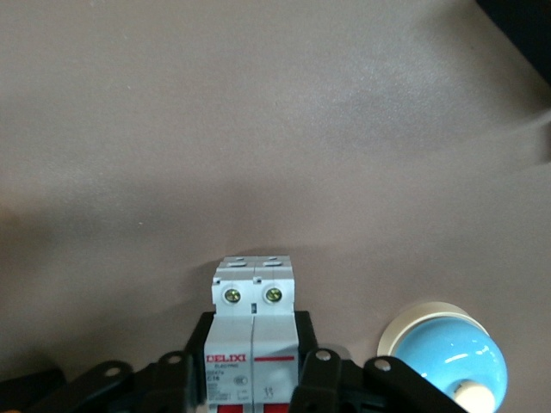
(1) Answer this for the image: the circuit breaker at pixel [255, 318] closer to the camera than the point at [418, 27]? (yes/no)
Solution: Yes
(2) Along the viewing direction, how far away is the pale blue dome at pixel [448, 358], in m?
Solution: ~0.161 m
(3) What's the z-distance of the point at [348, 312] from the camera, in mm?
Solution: ~190 mm
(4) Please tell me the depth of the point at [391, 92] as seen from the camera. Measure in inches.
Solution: ~6.8 in
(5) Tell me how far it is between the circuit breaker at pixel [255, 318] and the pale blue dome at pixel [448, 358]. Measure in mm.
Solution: ~98 mm
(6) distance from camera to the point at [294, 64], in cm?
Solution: ~16.8 cm
